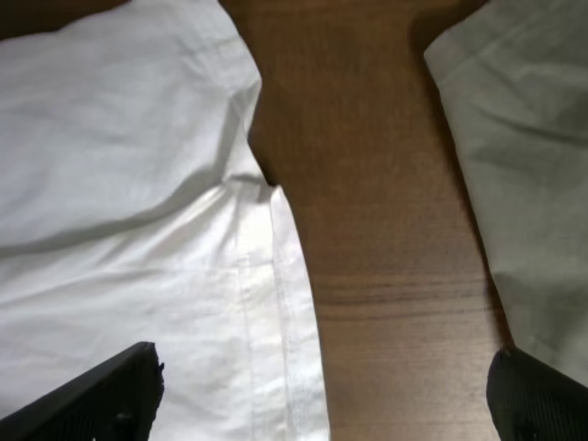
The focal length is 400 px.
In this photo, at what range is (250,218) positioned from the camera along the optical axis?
0.24 m

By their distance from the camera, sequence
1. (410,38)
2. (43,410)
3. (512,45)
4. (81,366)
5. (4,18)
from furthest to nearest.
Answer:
(81,366)
(4,18)
(410,38)
(512,45)
(43,410)

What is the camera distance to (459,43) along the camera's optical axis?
194 mm

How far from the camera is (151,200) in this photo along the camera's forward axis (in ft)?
0.80

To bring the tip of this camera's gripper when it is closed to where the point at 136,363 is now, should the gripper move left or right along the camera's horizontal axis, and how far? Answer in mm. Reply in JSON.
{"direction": "left", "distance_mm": 40}

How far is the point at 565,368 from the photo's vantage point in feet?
0.64

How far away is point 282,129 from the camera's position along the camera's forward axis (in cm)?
22.8

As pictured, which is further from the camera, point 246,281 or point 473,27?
point 246,281

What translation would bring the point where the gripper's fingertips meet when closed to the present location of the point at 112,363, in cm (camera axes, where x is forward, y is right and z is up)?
(-1.3, -4.3, 0.6)

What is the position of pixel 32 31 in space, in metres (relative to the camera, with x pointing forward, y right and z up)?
(0.235, -0.147, 0.107)

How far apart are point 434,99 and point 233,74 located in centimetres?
11.3

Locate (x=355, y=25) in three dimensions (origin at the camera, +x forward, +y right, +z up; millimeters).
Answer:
(215, 34, 107)

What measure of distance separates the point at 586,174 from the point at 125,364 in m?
0.20

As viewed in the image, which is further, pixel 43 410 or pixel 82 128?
pixel 82 128

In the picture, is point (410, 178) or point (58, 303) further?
point (58, 303)

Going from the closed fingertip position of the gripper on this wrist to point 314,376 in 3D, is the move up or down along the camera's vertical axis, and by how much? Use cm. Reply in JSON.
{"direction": "down", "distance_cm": 6.3}

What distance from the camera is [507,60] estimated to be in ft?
0.63

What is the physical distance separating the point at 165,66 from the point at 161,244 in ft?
0.34

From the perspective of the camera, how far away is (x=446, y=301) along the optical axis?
0.757 ft

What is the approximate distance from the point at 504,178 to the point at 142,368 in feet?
0.60

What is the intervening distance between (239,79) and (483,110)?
0.13 metres

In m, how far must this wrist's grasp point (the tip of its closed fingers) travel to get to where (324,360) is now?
0.16

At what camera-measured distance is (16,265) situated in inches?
10.15

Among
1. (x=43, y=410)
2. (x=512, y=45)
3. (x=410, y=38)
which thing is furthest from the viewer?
(x=410, y=38)

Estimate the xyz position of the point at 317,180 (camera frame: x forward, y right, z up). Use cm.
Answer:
(23.0, 1.4, 2.3)

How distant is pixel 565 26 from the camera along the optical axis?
7.42 inches

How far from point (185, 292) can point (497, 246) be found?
0.603ft
